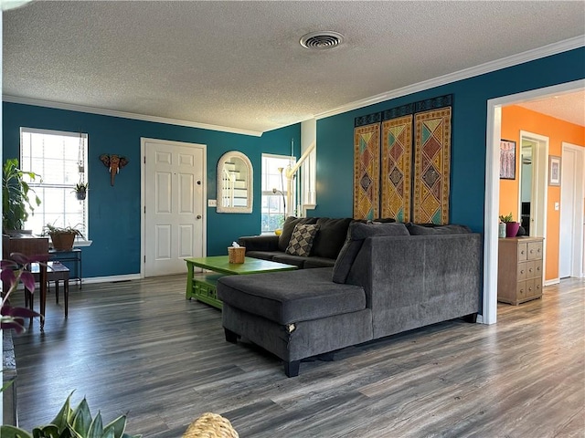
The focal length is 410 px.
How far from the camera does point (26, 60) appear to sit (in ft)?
12.3

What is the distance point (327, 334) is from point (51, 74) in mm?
3789

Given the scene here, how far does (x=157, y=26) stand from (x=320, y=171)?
3.31 m

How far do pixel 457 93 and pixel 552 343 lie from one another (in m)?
2.44

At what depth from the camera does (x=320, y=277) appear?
3.23 metres

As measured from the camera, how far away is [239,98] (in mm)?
4988

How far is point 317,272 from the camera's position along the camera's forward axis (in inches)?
138

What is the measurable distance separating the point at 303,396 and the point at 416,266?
4.83 feet

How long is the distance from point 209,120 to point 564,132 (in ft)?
17.5

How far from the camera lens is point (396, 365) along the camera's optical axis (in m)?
2.77

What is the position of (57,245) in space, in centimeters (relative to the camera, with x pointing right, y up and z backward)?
(-278, -32, -482)

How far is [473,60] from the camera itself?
3697 millimetres

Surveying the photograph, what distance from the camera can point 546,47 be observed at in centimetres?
334

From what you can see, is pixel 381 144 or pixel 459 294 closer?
pixel 459 294

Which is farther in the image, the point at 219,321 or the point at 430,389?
the point at 219,321

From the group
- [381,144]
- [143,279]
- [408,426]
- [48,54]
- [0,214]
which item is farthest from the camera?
[143,279]

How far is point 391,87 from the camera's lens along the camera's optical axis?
455 centimetres

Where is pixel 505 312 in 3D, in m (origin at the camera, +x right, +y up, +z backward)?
(2.21, -0.97, -4.24)

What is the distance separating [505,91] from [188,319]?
3.59 meters

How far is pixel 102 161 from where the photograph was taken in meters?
5.76

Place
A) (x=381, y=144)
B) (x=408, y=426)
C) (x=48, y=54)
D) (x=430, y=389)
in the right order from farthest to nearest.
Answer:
(x=381, y=144)
(x=48, y=54)
(x=430, y=389)
(x=408, y=426)

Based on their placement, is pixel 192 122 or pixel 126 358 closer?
pixel 126 358

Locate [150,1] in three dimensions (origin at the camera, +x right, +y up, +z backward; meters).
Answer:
(-0.93, 1.43, -2.67)
